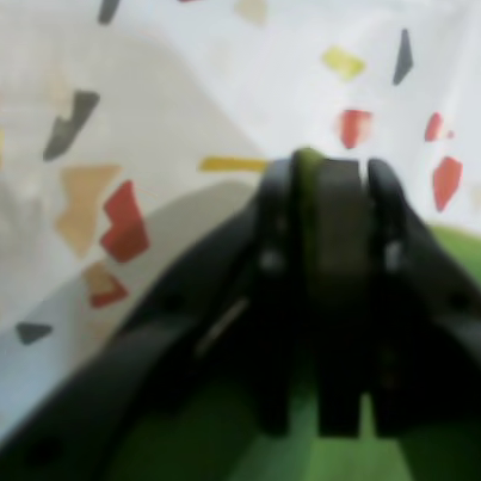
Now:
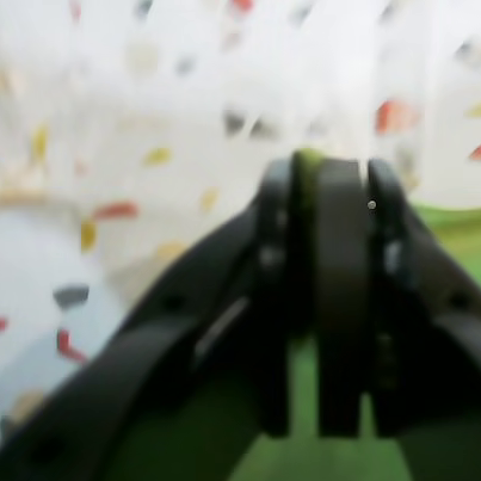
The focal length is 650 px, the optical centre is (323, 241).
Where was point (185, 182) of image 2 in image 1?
out of view
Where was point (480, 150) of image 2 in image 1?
hidden
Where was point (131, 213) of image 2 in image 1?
out of view
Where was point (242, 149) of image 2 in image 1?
hidden
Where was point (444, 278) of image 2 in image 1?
on the gripper
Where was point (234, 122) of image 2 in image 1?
hidden
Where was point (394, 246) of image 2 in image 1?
on the gripper
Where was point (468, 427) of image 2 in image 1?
on the gripper
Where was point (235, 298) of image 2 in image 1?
on the gripper
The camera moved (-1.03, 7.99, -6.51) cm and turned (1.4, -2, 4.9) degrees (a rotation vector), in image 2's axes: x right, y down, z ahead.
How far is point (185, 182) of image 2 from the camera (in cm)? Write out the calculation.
Match in image 1: out of view, so can't triangulate
Depth ≈ 19.9 cm
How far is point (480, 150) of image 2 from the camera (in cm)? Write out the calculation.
Match in image 1: hidden, so can't triangulate
Depth ≈ 21.5 cm
